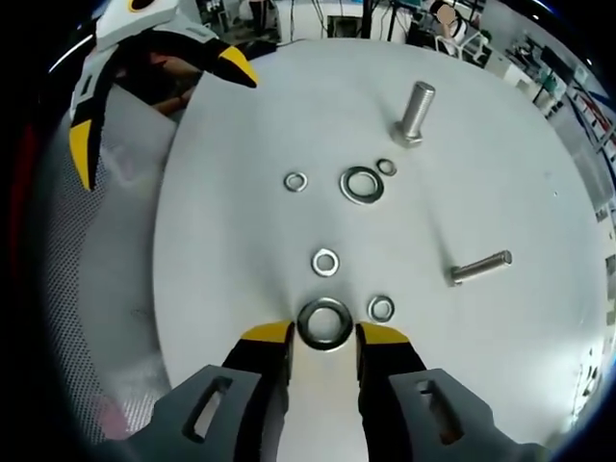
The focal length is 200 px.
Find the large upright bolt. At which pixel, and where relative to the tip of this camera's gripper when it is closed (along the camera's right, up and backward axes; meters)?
(415,111), offset (0.081, 0.166, -0.010)

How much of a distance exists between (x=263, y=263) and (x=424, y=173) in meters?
0.152

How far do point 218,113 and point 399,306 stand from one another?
271 mm

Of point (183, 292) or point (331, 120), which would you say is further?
point (331, 120)

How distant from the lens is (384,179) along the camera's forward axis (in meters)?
0.153

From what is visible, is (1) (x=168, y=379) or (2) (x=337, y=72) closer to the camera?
(1) (x=168, y=379)

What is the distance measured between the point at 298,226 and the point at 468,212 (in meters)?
0.147

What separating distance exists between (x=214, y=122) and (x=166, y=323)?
0.698 ft

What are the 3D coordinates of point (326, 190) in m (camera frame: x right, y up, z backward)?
(0.009, 0.034, -0.151)

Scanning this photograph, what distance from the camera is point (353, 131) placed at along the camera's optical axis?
0.173 m

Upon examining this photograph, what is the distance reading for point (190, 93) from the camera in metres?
0.489

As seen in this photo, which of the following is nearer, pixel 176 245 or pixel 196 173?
pixel 176 245

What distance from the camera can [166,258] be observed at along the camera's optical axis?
5.40 inches

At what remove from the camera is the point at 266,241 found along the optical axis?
0.139 metres

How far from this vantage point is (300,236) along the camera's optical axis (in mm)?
139

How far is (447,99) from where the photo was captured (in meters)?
0.207

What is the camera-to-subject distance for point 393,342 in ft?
0.259

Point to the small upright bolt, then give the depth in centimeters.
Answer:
[478,267], 9.7 centimeters

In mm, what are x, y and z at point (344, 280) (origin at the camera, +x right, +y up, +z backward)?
(19, -29, -128)
